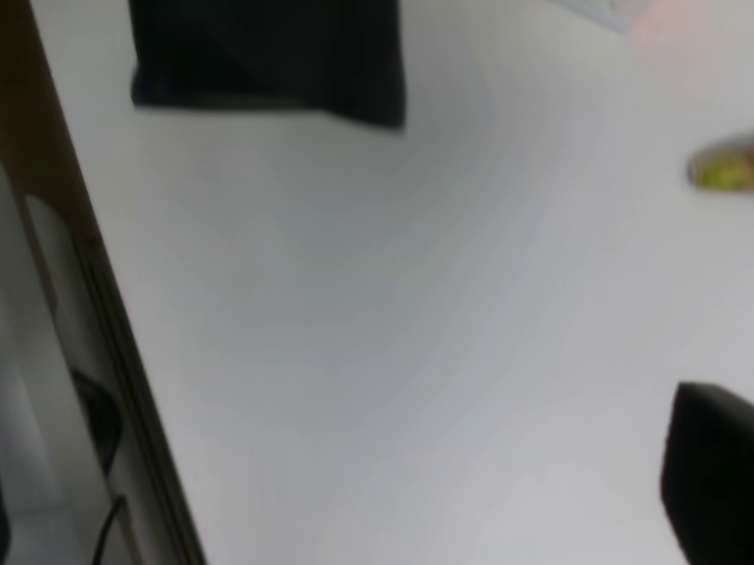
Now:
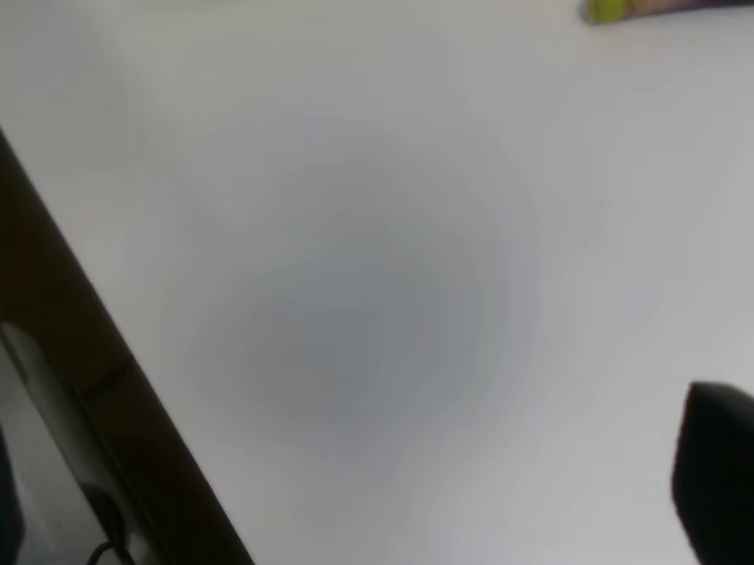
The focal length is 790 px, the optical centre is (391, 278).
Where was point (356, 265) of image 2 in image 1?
[408, 417]
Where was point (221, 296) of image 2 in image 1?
[276, 414]
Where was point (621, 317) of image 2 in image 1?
[633, 547]
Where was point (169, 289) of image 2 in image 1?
[230, 393]
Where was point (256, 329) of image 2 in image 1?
[301, 458]
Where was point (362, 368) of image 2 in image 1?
[387, 525]
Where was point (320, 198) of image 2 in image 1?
[391, 335]
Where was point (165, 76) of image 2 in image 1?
[271, 152]
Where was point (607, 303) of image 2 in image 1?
[624, 529]
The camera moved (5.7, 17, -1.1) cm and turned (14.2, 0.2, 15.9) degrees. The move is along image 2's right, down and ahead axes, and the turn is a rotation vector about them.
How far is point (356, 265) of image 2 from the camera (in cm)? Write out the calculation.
Match in image 1: (408, 417)
Lens distortion: small
Corrected for the turn = (408, 417) rotated by (-14.2, -0.2, -15.9) degrees = (475, 619)
Disparity in y = 619 - 265 = 354 px
Pixels from centre = 619 - 278 = 341 px
Depth = (focal length · move down - pixels from centre · move ahead) / disparity = (790 · 17 - 341 · (-1.1)) / 354 = (13430 - (-375.1)) / 354 = 13805.1 / 354 = 39.0 cm
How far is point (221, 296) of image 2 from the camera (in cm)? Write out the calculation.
Match in image 1: (276, 414)
Lens distortion: small
Corrected for the turn = (276, 414) rotated by (-14.2, -0.2, -15.9) degrees = (337, 657)
Disparity in y = 657 - 296 = 361 px
Pixels from centre = 657 - 278 = 379 px
Depth = (focal length · move down - pixels from centre · move ahead) / disparity = (790 · 17 - 379 · (-1.1)) / 361 = (13430 - (-416.9)) / 361 = 13846.9 / 361 = 38.4 cm
